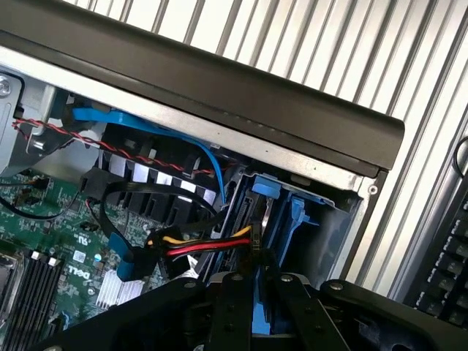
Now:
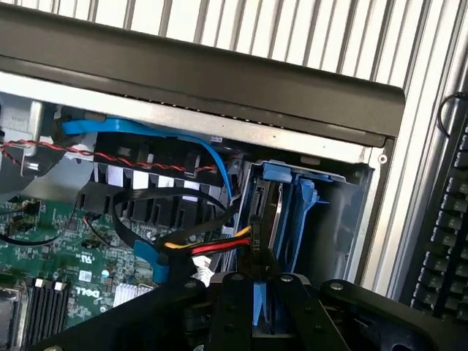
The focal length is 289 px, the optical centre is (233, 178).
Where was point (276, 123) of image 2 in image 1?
[270, 138]
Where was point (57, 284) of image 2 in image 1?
[51, 259]
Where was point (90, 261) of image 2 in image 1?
[86, 243]
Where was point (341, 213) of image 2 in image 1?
[329, 238]
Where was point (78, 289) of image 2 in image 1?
[71, 268]
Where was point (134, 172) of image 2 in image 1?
[136, 164]
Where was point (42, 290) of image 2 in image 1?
[37, 263]
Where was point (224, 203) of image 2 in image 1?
[216, 208]
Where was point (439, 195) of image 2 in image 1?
[443, 235]
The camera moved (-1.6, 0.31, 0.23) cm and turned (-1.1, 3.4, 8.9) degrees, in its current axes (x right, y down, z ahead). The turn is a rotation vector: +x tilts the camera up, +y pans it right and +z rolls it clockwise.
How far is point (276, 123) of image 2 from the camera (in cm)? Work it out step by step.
In image 1: (270, 138)
Lens distortion: small
Corrected for the turn = (270, 138) rotated by (1.1, -3.4, -8.9) degrees = (246, 129)
Disparity in x = 246 - 276 = -30 px
Pixels from centre = 246 - 233 = 13 px
Depth = (focal length * move right - pixels from centre * move ahead) / disparity = (289 * (-1.6) - 13 * 0.23) / (-30) = (-462.4 - 2.99) / (-30) = -465.39 / (-30) = 15.5 cm
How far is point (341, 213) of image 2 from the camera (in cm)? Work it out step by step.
In image 1: (329, 238)
Lens distortion: small
Corrected for the turn = (329, 238) rotated by (1.1, -3.4, -8.9) degrees = (318, 217)
Disparity in x = 318 - 341 = -23 px
Pixels from centre = 318 - 233 = 85 px
Depth = (focal length * move right - pixels from centre * move ahead) / disparity = (289 * (-1.6) - 85 * 0.23) / (-23) = (-462.4 - 19.55) / (-23) = -481.95 / (-23) = 21.0 cm
